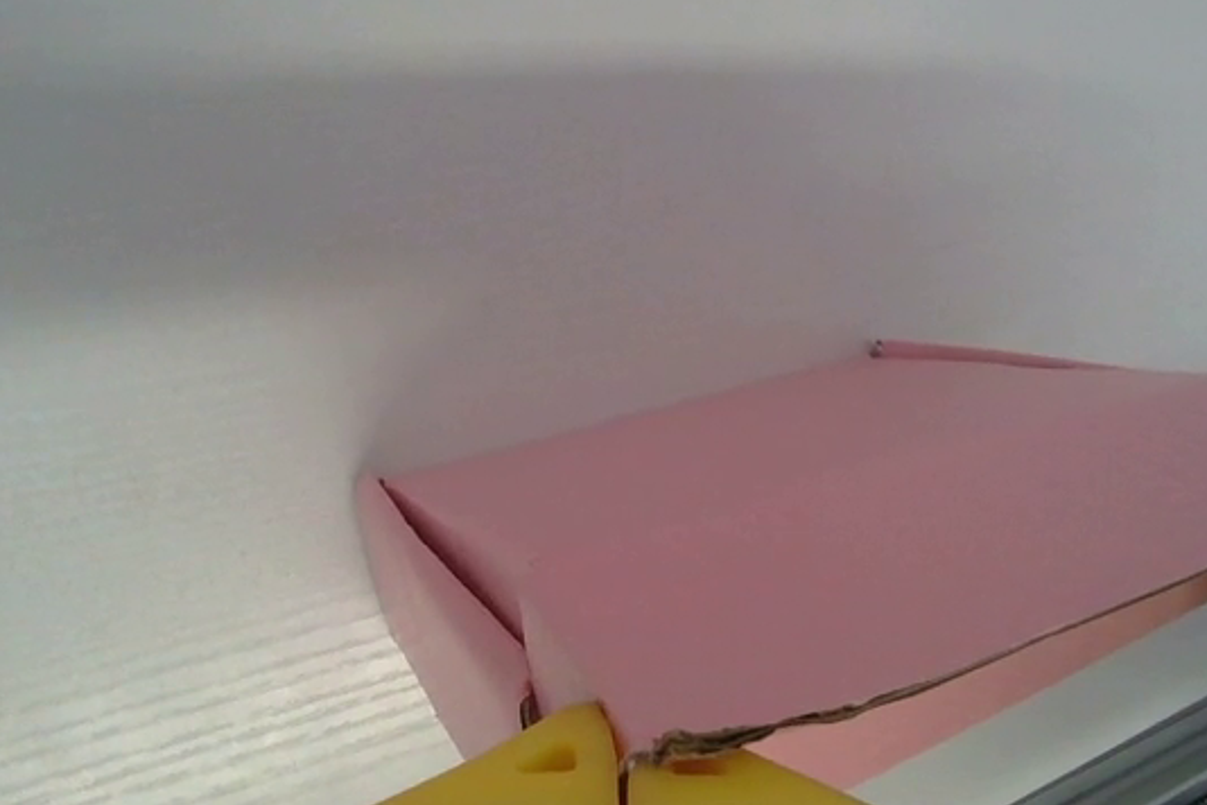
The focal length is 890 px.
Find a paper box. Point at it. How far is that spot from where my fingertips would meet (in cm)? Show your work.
Where the fingertips would meet: pixel (638, 763), depth ≈ 9.3 cm
Paper box: pixel (891, 541), depth ≈ 11.4 cm
Forward = object depth − fingertip depth = 11.4 − 9.3 = 2.1 cm
Right of the fingertips ≈ 3.3 cm
Down from the fingertips ≈ -2.1 cm
Straight-line distance = √(forward² + right² + down²) = √(2.1² + 3.3² + (-2.1)²) = 4.4 cm
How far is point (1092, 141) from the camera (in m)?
0.30
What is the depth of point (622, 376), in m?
0.23
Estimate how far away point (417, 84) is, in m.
0.19
